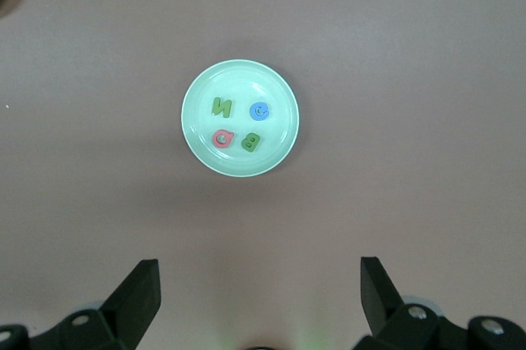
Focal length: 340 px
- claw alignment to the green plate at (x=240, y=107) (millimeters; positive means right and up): -58, 65
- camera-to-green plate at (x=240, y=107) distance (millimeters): 591
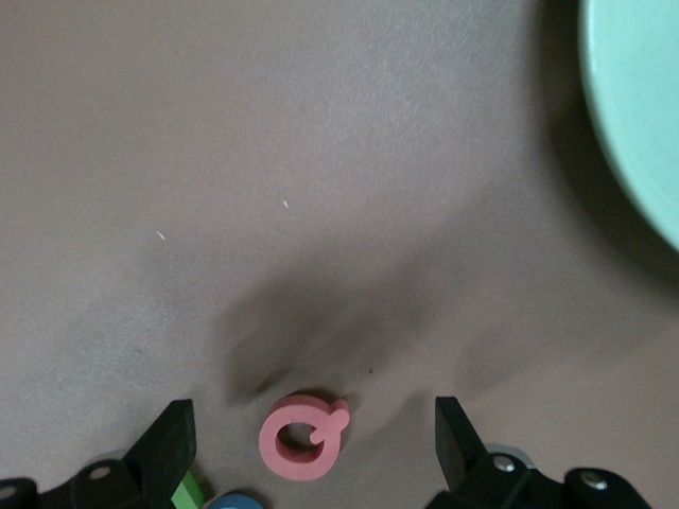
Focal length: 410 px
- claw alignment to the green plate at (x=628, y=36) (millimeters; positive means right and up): 111, 138
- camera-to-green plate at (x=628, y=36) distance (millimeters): 142
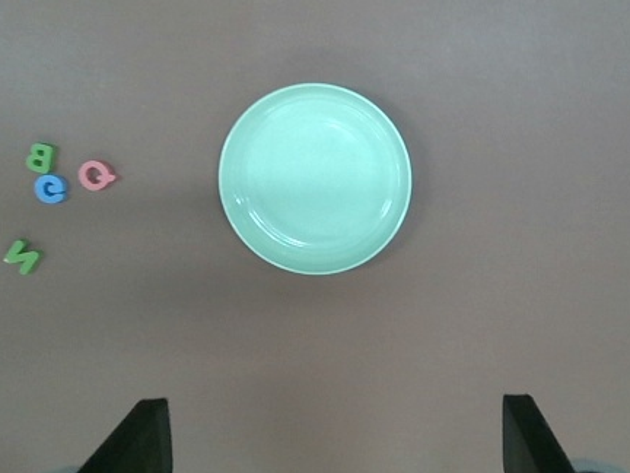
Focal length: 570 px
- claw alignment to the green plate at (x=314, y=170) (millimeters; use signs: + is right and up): -48, 41
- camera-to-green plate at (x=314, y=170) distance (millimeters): 600
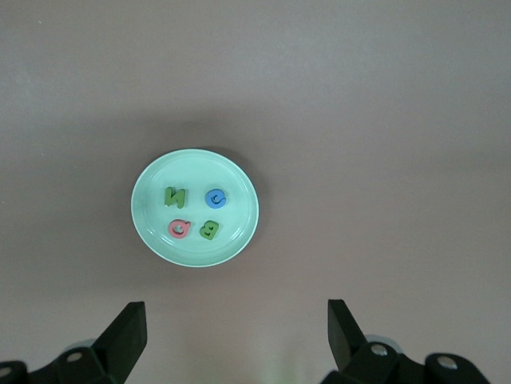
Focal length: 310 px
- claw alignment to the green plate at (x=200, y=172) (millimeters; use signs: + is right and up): -76, 55
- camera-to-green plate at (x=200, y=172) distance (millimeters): 486
